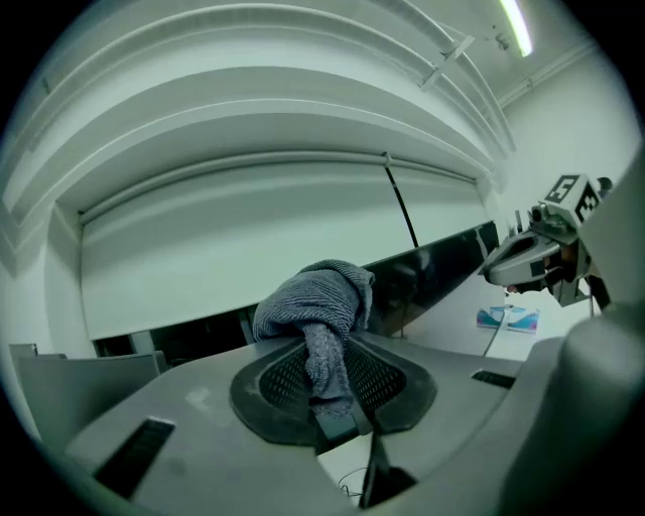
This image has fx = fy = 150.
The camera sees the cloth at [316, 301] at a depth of 8.9 centimeters.
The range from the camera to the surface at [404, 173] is 86.2 centimeters.
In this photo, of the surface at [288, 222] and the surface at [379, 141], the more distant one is the surface at [379, 141].
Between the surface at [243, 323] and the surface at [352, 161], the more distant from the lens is the surface at [352, 161].
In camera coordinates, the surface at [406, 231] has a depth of 76.3 centimeters.
